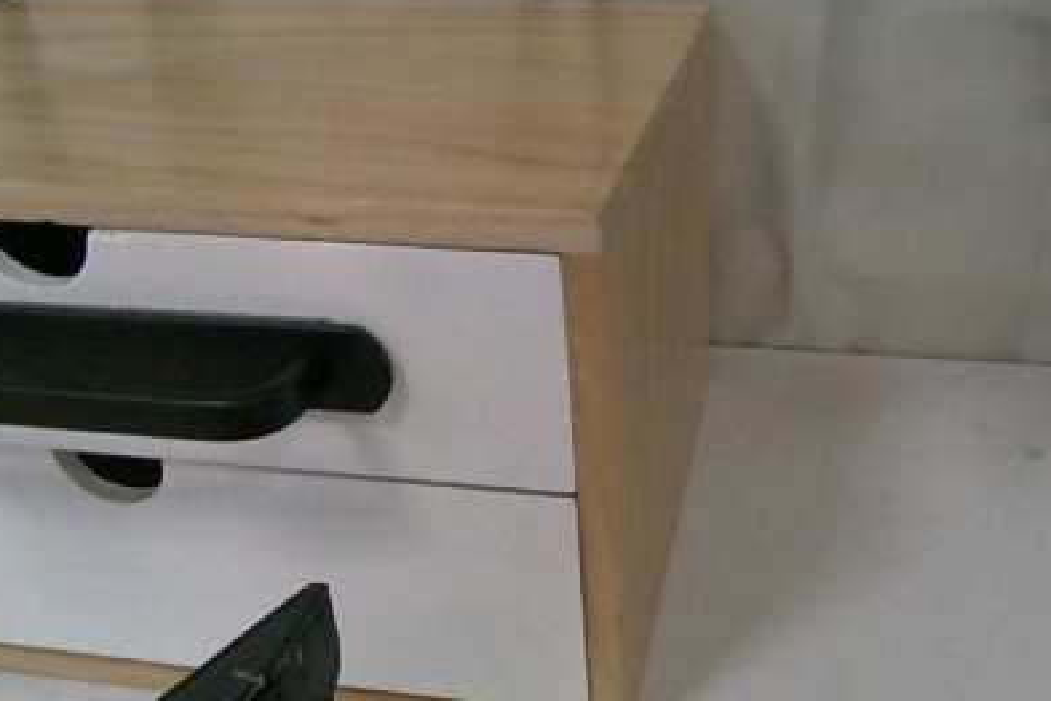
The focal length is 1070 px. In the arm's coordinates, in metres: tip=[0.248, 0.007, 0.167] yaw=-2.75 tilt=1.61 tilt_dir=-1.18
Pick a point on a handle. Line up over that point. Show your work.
Handle: pixel (78, 367)
Going straight down, the gripper lands: below the image
Offset right in the image ≈ -0.182 m
Offset up in the image ≈ 0.194 m
Image right, in the arm's axes = (cos(yaw), sin(yaw)) = (cos(-2.75), sin(-2.75)) = (-0.924, -0.382)
Image up, in the arm's axes = (-sin(yaw), cos(yaw)) = (0.382, -0.924)
Move = offset right × image right + offset up × image up = -0.182 × (-0.924, -0.382) + 0.194 × (0.382, -0.924) = (0.242, -0.110) m
New position = tip + move = (0.248, 0.007) + (0.242, -0.110) = (0.490, -0.103) m
Distance to move = √(0.242² + (-0.110)²) = 0.266 m
Lined up to begin with (within 0.02 m)? 0.266 ≥ 0.02, so no
